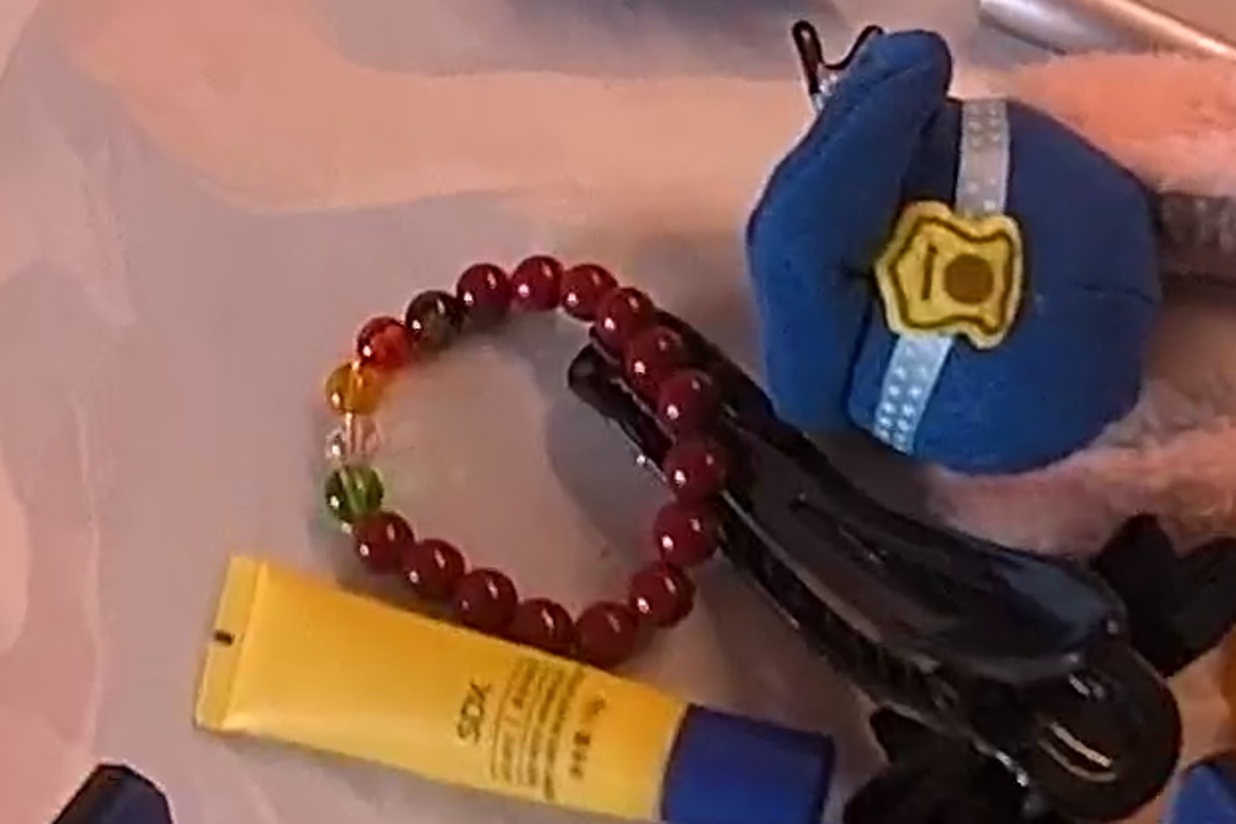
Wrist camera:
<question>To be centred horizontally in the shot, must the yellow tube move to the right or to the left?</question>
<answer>right</answer>
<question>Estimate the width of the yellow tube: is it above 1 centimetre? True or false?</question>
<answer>True</answer>
